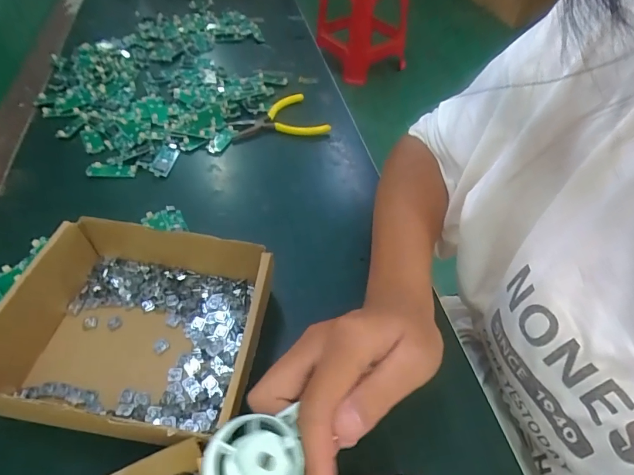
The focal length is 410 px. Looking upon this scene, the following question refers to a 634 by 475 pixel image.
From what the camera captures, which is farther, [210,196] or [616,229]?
[210,196]

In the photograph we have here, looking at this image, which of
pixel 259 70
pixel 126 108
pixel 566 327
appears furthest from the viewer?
pixel 259 70

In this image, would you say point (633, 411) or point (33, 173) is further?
point (33, 173)

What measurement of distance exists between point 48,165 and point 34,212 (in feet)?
0.254

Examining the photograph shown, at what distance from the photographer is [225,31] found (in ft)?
2.233

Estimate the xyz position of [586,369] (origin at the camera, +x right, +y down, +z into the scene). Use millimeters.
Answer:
(161, 79, 243)

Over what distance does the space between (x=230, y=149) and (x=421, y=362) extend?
0.354 metres

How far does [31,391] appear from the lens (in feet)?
0.910

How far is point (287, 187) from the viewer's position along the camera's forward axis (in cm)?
43.9

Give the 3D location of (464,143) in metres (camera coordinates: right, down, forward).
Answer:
(0.125, -0.080, 0.346)

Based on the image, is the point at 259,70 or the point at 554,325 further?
the point at 259,70

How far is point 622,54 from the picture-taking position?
0.714ft

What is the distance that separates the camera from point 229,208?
1.360 feet

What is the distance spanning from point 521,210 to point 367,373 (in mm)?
181

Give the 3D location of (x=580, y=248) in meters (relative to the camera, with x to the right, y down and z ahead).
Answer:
(0.155, 0.007, 0.239)

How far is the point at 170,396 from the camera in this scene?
0.920 ft

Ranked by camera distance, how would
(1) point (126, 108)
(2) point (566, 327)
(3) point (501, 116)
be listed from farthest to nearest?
(1) point (126, 108) → (3) point (501, 116) → (2) point (566, 327)

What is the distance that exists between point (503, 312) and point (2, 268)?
40.8cm

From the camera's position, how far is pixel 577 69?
235 mm

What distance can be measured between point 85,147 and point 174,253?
0.218 metres

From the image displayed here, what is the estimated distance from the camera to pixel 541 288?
0.264 meters

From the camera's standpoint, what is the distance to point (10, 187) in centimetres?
41.4

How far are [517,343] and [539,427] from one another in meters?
0.067
